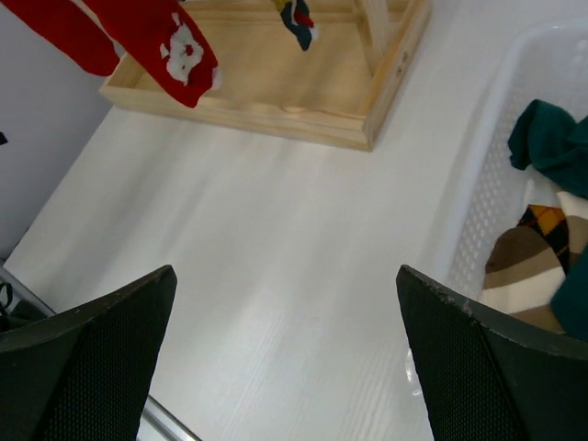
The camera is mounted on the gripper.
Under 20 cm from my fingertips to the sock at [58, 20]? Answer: no
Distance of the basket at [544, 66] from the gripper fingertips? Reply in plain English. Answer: The gap from the gripper tips to the basket at [544, 66] is around 33.4 cm.
